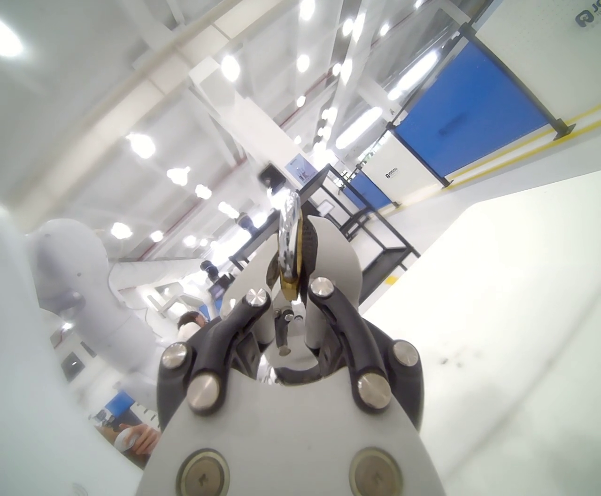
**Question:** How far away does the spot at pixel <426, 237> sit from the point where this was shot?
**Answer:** 2473 mm

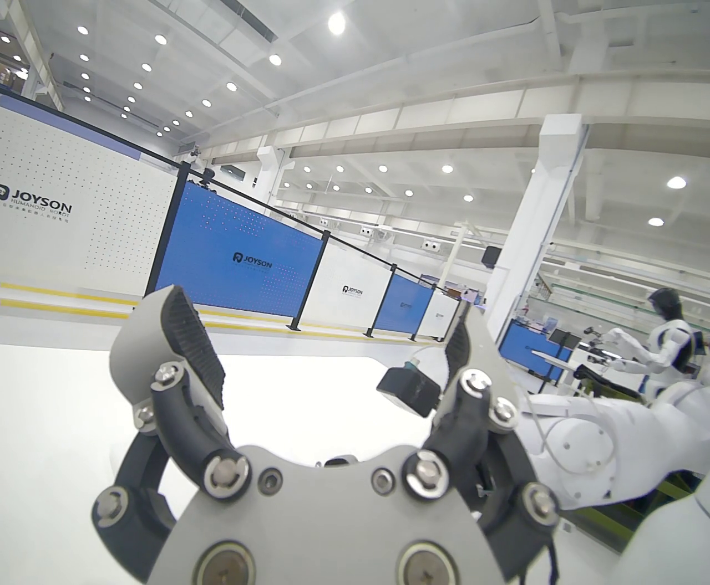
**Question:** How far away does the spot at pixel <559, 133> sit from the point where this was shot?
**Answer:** 4231 mm

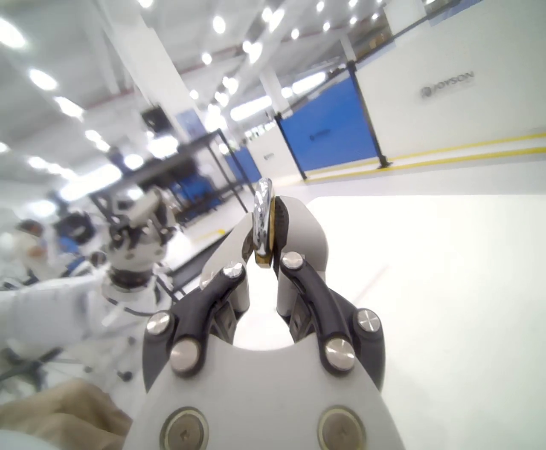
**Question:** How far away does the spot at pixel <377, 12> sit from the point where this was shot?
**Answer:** 3714 mm

